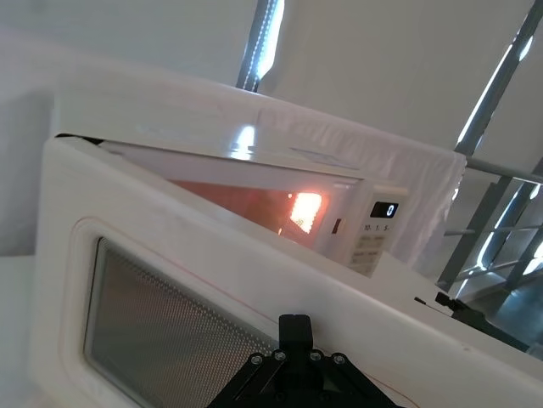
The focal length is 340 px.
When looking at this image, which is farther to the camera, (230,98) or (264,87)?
(264,87)

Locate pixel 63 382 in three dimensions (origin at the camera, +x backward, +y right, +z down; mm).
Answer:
(-295, -187, 157)

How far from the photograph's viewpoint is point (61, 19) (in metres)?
0.640

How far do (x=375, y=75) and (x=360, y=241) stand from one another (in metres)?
0.877

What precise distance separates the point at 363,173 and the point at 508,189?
6.341 ft

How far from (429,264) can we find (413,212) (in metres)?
0.331

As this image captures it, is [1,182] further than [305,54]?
No

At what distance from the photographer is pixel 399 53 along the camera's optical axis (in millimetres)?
1180

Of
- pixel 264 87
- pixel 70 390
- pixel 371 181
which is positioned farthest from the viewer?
pixel 264 87

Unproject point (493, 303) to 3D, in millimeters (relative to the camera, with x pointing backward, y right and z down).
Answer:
(-2739, 1798, 818)

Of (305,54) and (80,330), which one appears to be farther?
(305,54)

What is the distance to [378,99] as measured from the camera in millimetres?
1220

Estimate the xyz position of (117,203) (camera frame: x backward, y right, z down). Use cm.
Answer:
(-22.1, -10.4, 0.0)

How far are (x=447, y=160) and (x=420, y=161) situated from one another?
162 mm

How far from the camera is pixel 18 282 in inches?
17.27

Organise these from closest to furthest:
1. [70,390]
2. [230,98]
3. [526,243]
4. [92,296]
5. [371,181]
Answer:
1. [92,296]
2. [70,390]
3. [371,181]
4. [230,98]
5. [526,243]

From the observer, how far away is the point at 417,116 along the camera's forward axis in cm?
141.7

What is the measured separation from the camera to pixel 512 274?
2982mm

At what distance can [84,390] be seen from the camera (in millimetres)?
283

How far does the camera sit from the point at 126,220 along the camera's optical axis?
0.724ft

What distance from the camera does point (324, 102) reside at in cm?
107.3

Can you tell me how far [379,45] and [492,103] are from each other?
3.303ft

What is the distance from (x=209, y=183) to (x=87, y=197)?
0.359 ft
